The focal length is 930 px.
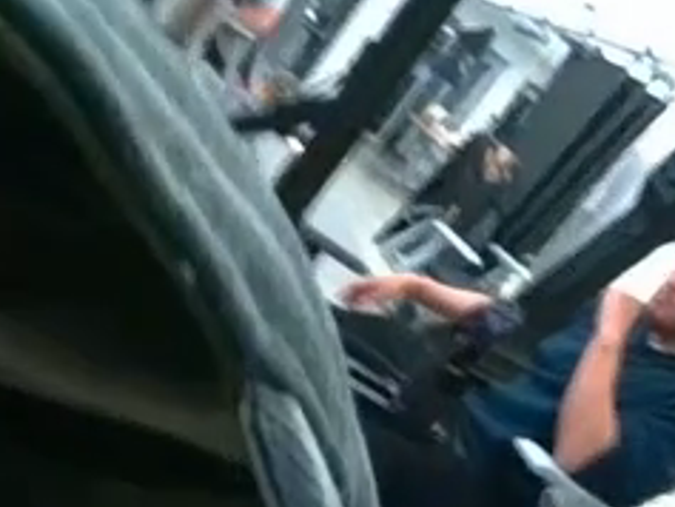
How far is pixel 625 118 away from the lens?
3.548 meters

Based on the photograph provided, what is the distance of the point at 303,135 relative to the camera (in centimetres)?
84.1

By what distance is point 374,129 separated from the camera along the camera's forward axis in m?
0.824

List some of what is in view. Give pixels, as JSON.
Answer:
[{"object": "seated person", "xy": [633, 385]}]

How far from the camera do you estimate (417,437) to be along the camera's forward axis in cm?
91.5
